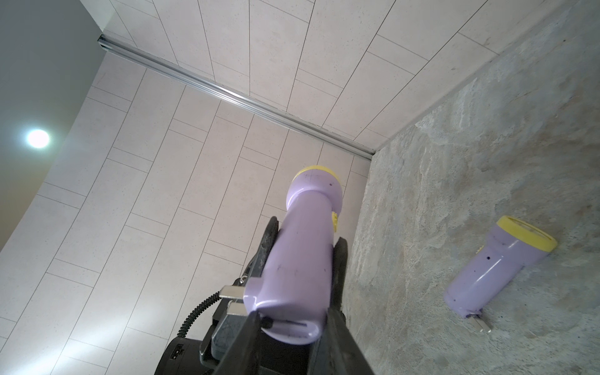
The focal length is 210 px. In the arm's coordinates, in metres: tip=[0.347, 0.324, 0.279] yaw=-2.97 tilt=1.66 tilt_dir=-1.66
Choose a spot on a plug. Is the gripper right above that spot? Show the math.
Plug: pixel (252, 292)
Spot straight below the gripper: (301, 322)
Error right in the picture ~ -0.002 m
Error up in the picture ~ 0.012 m
Picture right, in the arm's axes = (cos(yaw), sin(yaw)) = (cos(-2.97), sin(-2.97)) = (-0.985, -0.171)
Picture up, in the arm's axes = (-sin(yaw), cos(yaw)) = (0.171, -0.985)
Move = error right * picture right + error up * picture up = -0.002 * (-0.985, -0.171) + 0.012 * (0.171, -0.985) = (0.004, -0.011) m
New position = tip + move = (0.347, 0.324) + (0.004, -0.011) = (0.351, 0.313) m
Length of the move = sqrt(0.004**2 + (-0.011)**2) = 0.012 m
Lined up (within 0.02 m)? 0.012 < 0.02, so yes
